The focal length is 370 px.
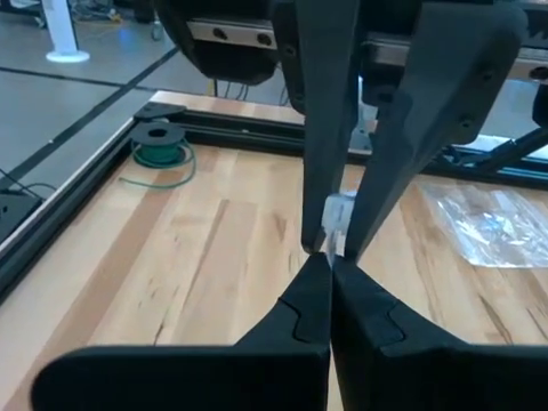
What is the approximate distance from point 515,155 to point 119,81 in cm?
279.8

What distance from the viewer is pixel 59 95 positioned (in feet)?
8.06

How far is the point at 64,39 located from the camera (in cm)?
298.1

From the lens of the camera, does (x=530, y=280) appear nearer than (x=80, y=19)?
Yes

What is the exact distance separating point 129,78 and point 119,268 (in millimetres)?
2842

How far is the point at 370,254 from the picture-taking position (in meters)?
0.39

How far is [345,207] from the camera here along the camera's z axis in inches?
4.15

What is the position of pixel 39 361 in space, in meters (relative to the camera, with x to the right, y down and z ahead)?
(-0.165, 0.110, 0.267)

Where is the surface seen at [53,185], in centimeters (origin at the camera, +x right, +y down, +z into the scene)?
(-96.7, -8.7, 167.3)

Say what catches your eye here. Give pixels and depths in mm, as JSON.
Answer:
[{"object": "green spool", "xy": [159, 136], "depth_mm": 506}]

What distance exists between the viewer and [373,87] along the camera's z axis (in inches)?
5.88

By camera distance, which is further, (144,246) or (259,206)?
(259,206)

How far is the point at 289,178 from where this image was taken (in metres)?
0.49

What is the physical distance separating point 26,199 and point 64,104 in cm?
201.8

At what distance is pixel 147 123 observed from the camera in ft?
1.68

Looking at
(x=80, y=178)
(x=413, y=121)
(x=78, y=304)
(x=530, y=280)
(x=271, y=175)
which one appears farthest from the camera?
(x=271, y=175)

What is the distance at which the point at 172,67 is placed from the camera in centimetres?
309.4

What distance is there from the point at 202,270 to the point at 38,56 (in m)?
3.42
